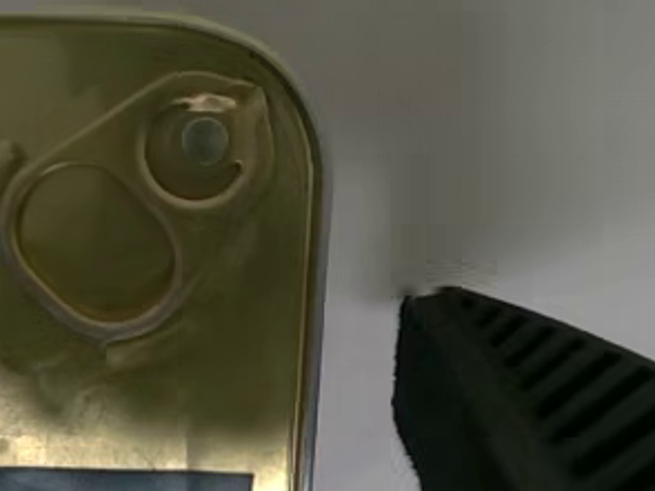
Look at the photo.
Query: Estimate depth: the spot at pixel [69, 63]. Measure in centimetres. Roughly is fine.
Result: 9 centimetres
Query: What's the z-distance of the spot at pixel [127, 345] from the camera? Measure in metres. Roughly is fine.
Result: 0.10 metres
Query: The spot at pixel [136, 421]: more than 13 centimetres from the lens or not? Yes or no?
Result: No
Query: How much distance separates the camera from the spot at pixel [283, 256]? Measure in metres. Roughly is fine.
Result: 0.10 metres
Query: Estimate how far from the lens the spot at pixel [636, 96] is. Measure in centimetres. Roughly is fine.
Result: 15 centimetres
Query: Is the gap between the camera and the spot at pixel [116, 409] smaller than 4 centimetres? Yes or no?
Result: No
